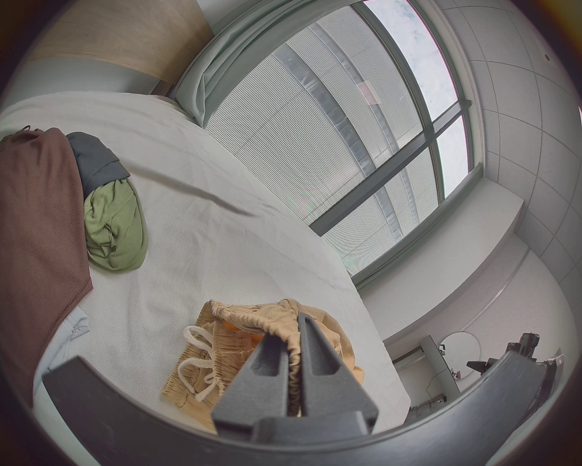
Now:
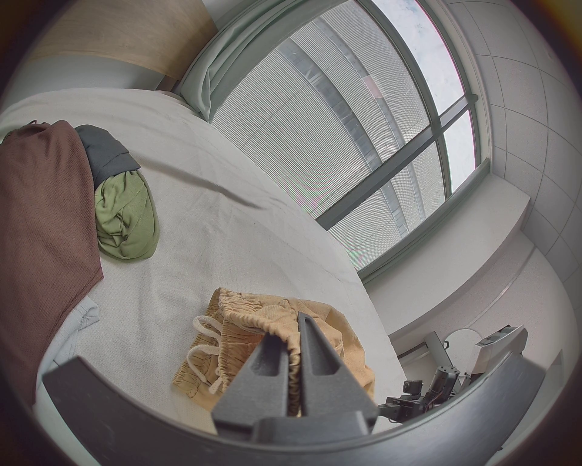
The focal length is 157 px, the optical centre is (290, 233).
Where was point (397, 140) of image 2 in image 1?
[391, 146]
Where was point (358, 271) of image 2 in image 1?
[352, 277]
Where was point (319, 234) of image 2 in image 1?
[312, 240]
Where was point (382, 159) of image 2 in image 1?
[376, 165]
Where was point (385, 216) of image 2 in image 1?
[379, 221]
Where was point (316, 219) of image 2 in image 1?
[310, 225]
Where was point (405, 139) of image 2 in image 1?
[398, 145]
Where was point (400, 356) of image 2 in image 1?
[395, 361]
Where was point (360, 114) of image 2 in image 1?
[354, 121]
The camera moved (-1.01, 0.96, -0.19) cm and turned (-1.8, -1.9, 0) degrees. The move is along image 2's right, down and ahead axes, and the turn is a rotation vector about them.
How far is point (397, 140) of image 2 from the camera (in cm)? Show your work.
In image 1: (391, 146)
Lens distortion: too large to triangulate
Depth ≈ 118.2 cm
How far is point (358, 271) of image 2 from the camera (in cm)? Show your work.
In image 1: (352, 277)
Lens distortion: small
With the camera's turn undone = (352, 277) rotated by (1.8, 1.9, 0) degrees = (358, 272)
Disparity in y = 272 − 271 = 1 px, too small to triangulate
Depth ≈ 193.6 cm
